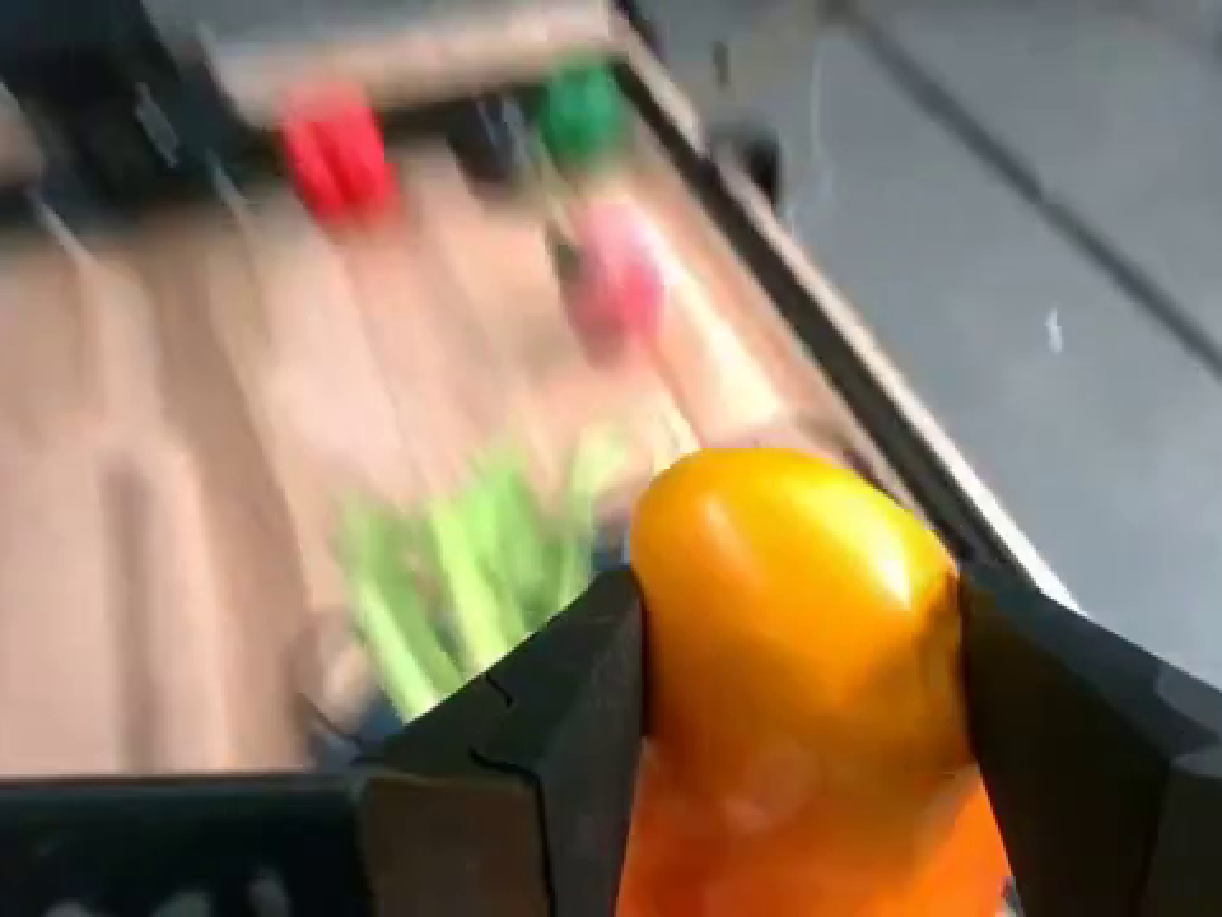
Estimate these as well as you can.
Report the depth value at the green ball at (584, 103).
599mm.

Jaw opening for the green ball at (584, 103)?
64mm.

